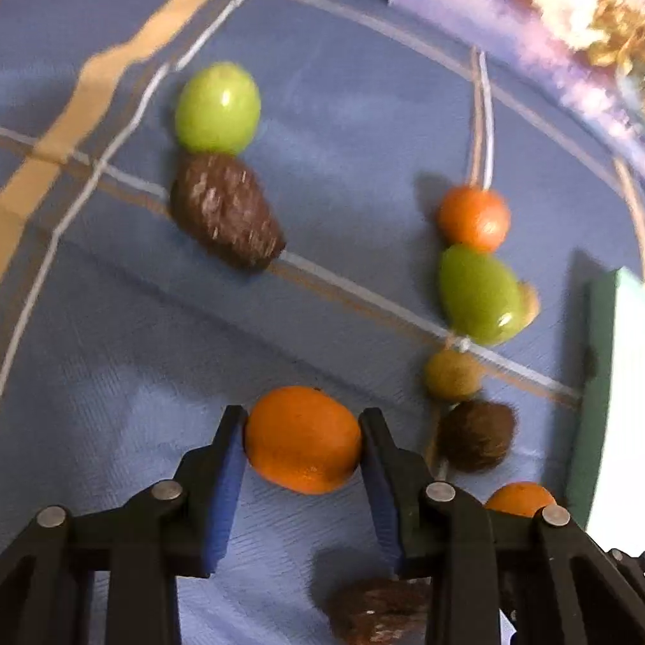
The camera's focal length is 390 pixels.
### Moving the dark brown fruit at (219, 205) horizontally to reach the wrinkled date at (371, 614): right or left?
right

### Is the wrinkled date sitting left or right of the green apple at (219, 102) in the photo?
right

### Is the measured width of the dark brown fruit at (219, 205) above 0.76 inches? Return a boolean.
true

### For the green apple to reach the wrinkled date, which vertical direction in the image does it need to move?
down

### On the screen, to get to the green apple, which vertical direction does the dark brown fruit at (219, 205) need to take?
up

